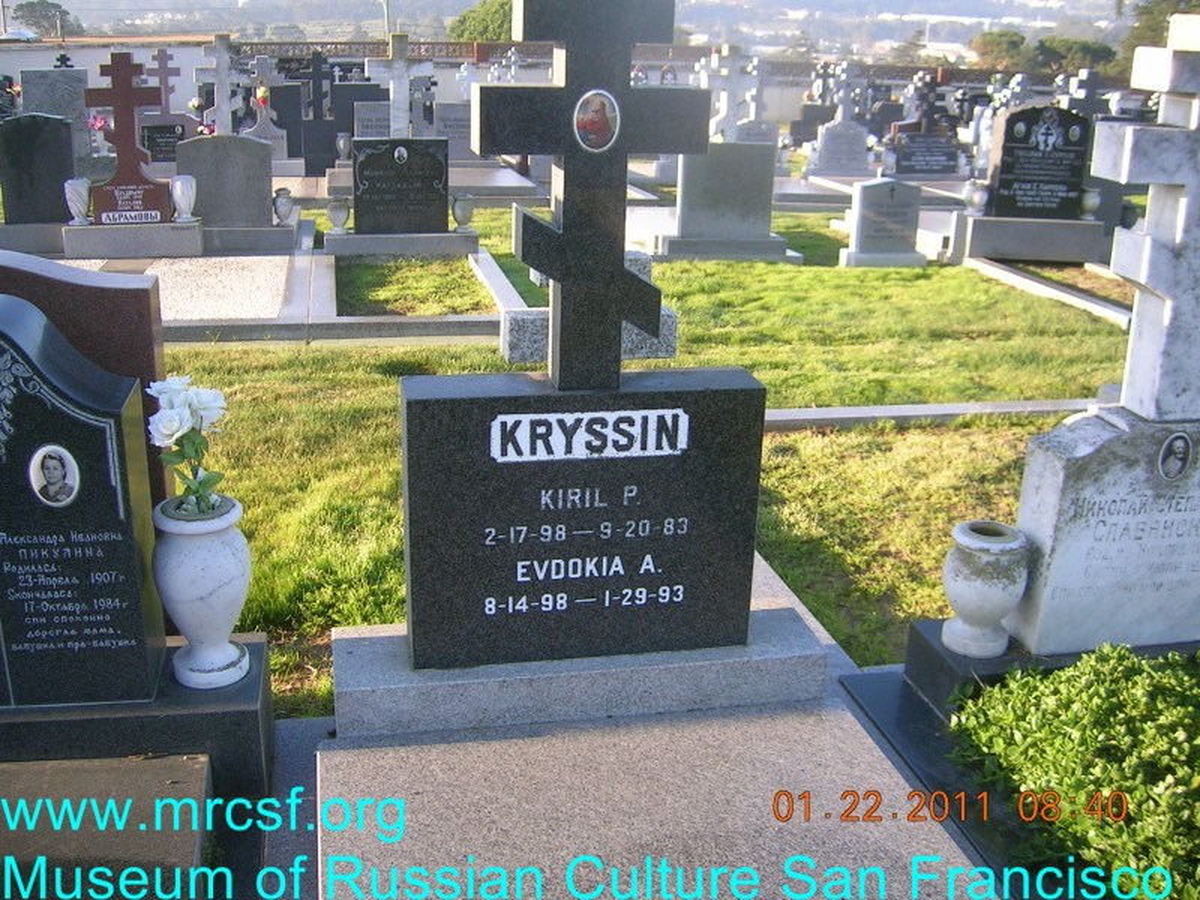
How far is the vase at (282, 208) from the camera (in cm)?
900.6
